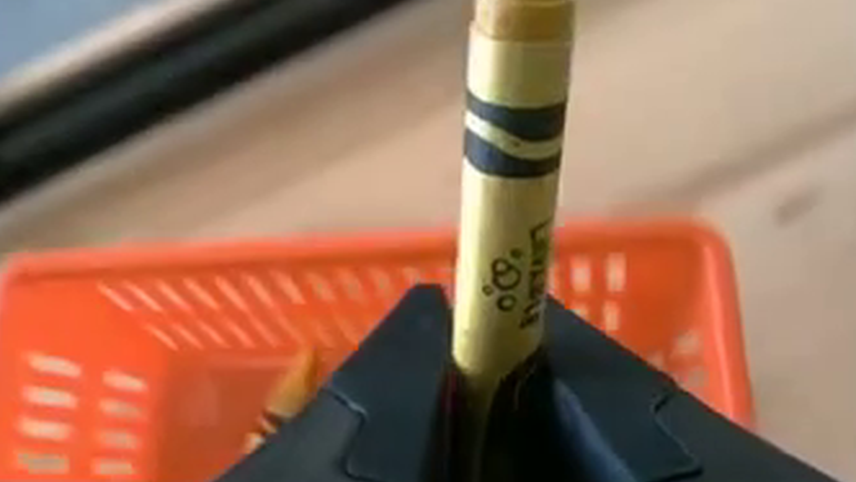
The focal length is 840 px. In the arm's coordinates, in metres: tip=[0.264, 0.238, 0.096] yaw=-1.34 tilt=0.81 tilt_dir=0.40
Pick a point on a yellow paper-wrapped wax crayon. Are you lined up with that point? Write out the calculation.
Yellow paper-wrapped wax crayon: at (506, 122)
Going straight down, the gripper lands at: (482, 328)
Gap right in the picture: about 0.006 m
Gap up in the picture: about 0.006 m
Picture right, in the arm's axes = (cos(yaw), sin(yaw)) = (cos(-1.34), sin(-1.34)) = (0.229, -0.973)
Picture up, in the arm's axes = (-sin(yaw), cos(yaw)) = (0.973, 0.229)
Move = gap right * picture right + gap up * picture up = 0.006 * (0.229, -0.973) + 0.006 * (0.973, 0.229) = (0.007, -0.004) m
Goal = tip + move = (0.264, 0.238) + (0.007, -0.004) = (0.271, 0.234) m
Distance to move = sqrt(0.007^2 + (-0.004)^2) = 0.008 m
Lined up (within 0.02 m)? 0.008 < 0.02, so yes
